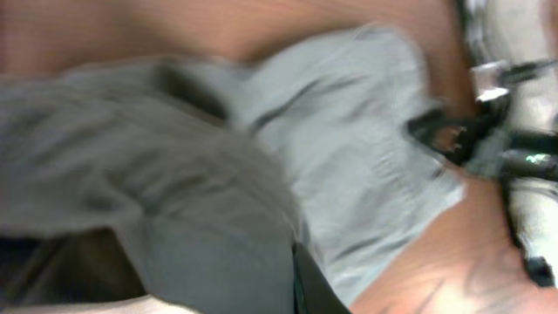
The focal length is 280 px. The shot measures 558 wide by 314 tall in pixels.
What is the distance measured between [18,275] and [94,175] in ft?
0.237

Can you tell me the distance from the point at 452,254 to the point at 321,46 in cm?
34.5

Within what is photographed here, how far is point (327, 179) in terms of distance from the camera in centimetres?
32.0

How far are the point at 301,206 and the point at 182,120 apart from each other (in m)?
0.145

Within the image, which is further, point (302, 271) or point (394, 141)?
point (394, 141)

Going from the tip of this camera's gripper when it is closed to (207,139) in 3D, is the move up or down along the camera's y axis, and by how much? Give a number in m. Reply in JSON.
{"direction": "up", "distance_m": 0.050}

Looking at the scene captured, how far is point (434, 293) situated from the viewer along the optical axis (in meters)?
0.381

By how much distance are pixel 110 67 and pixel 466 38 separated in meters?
0.545

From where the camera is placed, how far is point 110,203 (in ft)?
0.662

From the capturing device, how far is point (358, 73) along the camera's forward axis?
0.352m

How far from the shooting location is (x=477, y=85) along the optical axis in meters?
0.326

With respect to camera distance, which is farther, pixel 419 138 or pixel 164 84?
pixel 419 138

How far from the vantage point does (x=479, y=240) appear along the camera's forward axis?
1.444ft

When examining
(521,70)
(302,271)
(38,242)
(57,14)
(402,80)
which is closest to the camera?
(302,271)

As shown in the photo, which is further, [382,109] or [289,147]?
[382,109]

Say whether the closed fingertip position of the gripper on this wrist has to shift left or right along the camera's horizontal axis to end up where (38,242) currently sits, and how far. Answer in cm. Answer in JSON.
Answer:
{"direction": "left", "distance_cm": 15.8}

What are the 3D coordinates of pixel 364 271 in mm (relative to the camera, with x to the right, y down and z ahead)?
(91, 127, 313)

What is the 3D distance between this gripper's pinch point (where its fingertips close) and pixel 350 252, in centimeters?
23.4

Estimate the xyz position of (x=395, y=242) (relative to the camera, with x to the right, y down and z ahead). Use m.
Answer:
(0.137, 0.101, 0.339)

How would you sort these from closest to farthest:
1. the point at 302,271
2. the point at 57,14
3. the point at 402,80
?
the point at 302,271
the point at 57,14
the point at 402,80

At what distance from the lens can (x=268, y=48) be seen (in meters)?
0.317

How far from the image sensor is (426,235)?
1.272 ft

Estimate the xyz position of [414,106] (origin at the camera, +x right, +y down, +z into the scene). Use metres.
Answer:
(0.184, -0.070, 0.390)

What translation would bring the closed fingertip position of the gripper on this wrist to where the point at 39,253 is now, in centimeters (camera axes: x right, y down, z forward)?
(-15.6, 2.9, 8.7)

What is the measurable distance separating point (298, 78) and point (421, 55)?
0.247m

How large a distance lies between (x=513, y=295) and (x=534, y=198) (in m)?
0.163

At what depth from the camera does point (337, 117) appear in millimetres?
331
